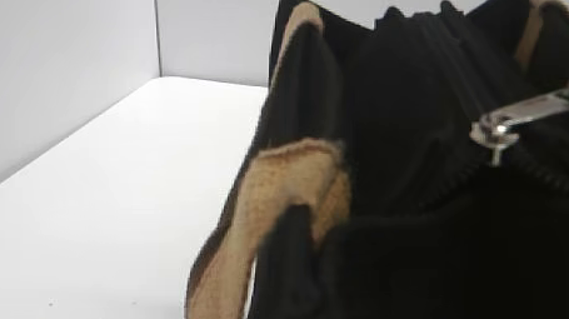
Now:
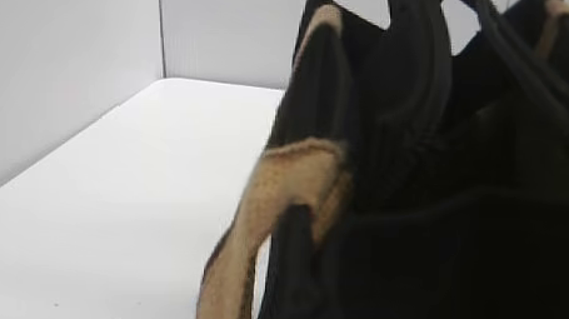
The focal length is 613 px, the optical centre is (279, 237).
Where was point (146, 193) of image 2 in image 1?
[141, 192]
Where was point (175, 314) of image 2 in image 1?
[169, 315]
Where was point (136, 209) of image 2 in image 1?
[131, 209]
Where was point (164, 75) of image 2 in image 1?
[160, 74]
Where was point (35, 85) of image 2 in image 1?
[30, 84]
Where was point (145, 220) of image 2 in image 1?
[140, 220]
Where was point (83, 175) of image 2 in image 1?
[78, 174]
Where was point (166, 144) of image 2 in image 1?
[162, 143]
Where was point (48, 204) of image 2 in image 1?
[42, 203]
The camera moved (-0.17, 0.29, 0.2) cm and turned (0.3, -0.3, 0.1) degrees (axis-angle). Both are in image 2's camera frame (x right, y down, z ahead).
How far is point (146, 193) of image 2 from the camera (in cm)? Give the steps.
In image 1: (141, 192)
Lens distortion: small
Corrected for the turn = (141, 192) rotated by (-0.3, 0.3, -0.1) degrees = (144, 196)
Disparity in y = 196 - 193 = 3 px, too small to triangulate
Estimated depth ~ 51.7 cm
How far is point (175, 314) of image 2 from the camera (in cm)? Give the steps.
In image 1: (169, 315)
Lens distortion: small
Corrected for the turn = (169, 315) rotated by (-0.3, 0.3, -0.1) degrees = (172, 318)
Disparity in y = 318 - 314 = 4 px, too small to triangulate
Estimated depth ~ 37.2 cm
